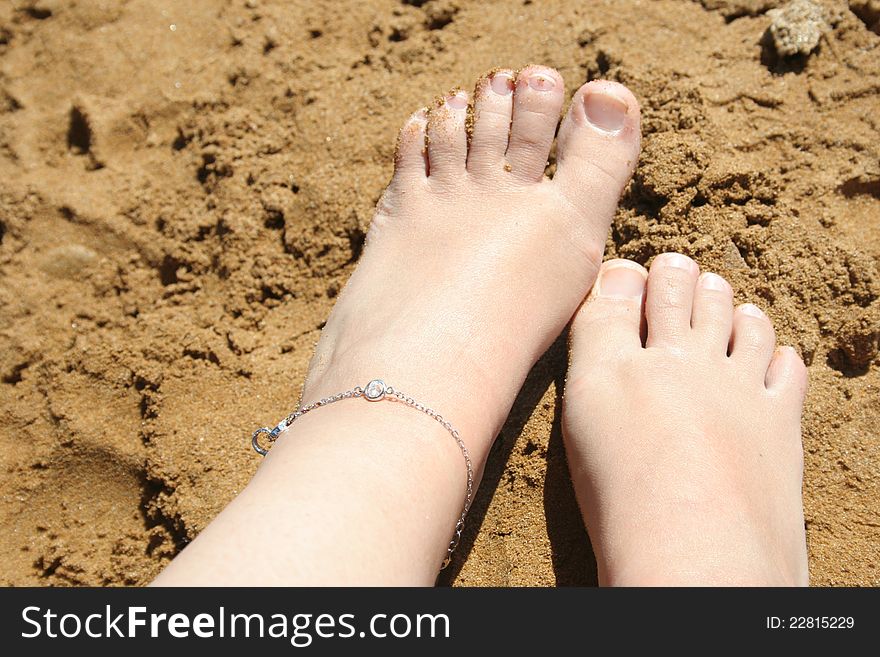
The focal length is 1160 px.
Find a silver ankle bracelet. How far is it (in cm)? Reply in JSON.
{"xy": [381, 395], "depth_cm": 42.1}
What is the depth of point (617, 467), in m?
0.44
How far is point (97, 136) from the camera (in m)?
0.54
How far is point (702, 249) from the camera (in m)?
0.48
